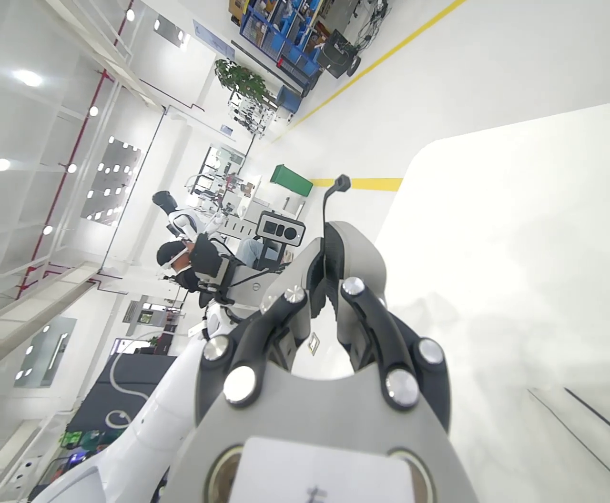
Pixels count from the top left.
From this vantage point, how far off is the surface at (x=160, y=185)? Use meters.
6.121 m.
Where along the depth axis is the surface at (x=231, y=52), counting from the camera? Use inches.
177.4 in.
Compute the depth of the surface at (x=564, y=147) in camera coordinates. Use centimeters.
26.5 cm.
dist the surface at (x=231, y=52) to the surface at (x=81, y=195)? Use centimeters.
507.6 cm.
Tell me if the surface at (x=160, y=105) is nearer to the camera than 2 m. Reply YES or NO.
NO.
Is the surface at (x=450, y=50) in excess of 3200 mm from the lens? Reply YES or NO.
NO.
